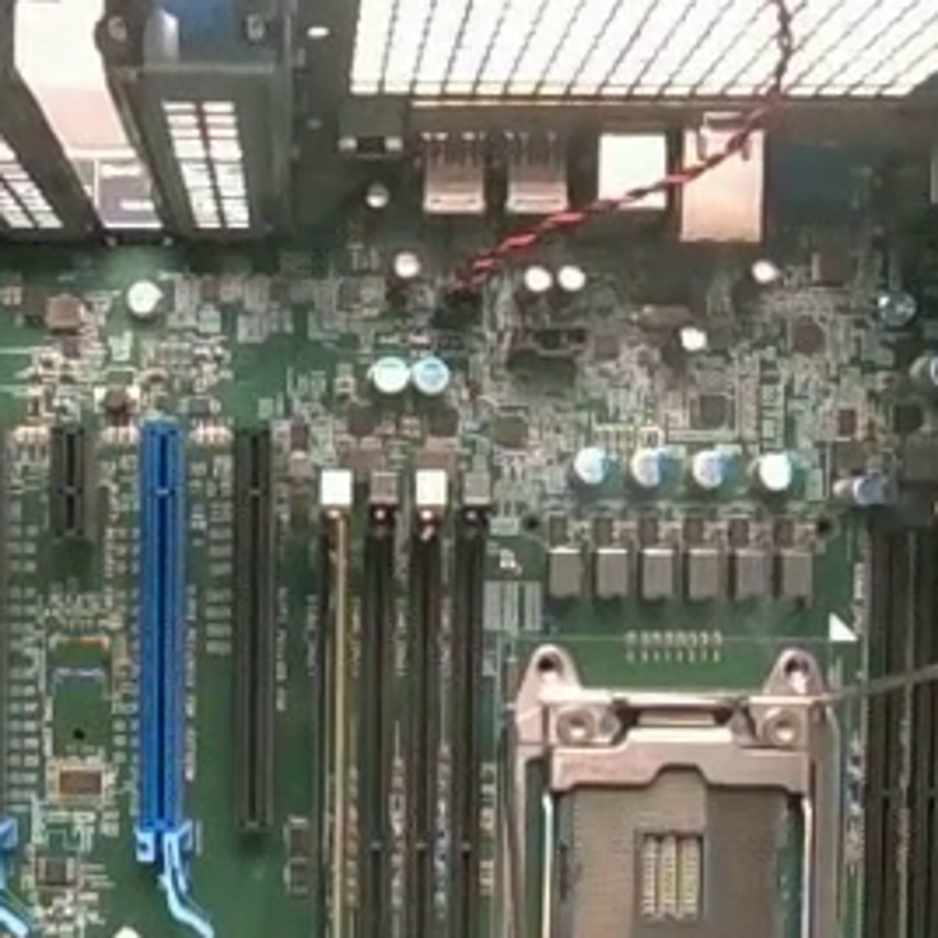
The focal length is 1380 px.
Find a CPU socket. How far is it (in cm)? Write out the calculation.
Position in the image: (670, 897)
Endpoints: (502, 870), (838, 875)
Size in the image = √((838 − 502)² + (875 − 870)²) = 336 px
Actual size ≈ 7.7 cm
Depth = focal length × actual size ÷ size in the image = 1380 × 7.7 ÷ 336 = 31.6 cm
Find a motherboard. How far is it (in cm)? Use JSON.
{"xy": [365, 635], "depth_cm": 31.5}
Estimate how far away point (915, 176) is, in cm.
30.3
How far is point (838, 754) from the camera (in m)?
0.32
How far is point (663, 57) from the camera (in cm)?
25.4
